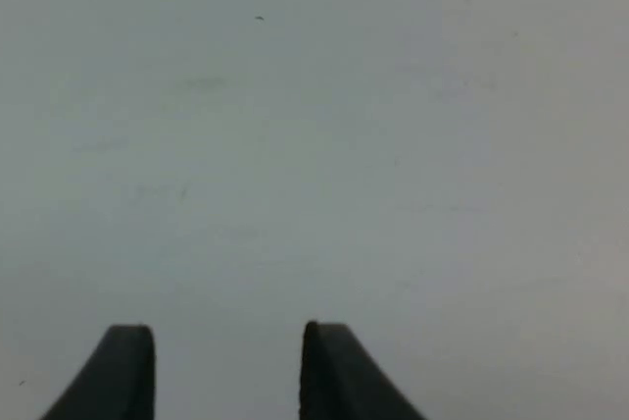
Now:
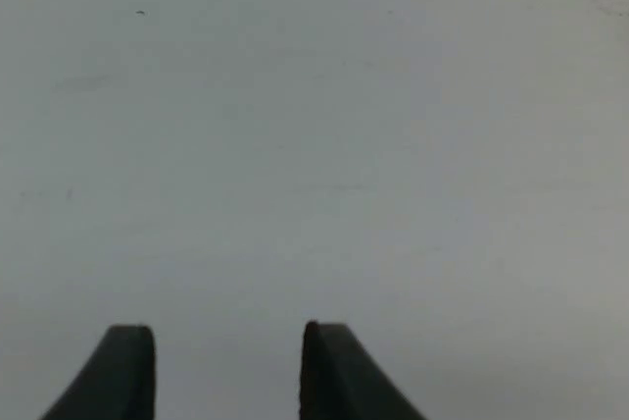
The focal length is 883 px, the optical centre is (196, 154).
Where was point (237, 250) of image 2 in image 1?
[346, 264]
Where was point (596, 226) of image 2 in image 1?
out of view
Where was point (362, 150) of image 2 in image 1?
[479, 174]
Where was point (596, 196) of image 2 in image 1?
out of view
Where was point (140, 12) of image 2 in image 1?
[259, 19]
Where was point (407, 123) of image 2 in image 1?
[526, 149]
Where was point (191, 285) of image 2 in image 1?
[298, 294]
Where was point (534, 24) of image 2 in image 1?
out of view
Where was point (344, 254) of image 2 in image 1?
[456, 278]
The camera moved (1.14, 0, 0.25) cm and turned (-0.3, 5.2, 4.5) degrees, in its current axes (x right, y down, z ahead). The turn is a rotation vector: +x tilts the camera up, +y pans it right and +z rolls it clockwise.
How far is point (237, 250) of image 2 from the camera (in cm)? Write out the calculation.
Same point in image 1: (346, 264)
Lens distortion: small
With the camera's turn undone = (346, 264) rotated by (0.3, -5.2, -4.5) degrees = (272, 249)
Parallax in x = 272 - 237 = 35 px
Pixels from centre = 272 - 196 = 76 px
Depth = (focal length · move right - pixels from centre · move ahead) / parallax = (883 · 1.14 - 76 · 0.25) / 35 = (1006.62 - 19) / 35 = 987.62 / 35 = 28.2 cm
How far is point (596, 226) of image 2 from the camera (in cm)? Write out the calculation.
Same point in image 1: out of view, so can't triangulate
Depth ≈ 30.0 cm
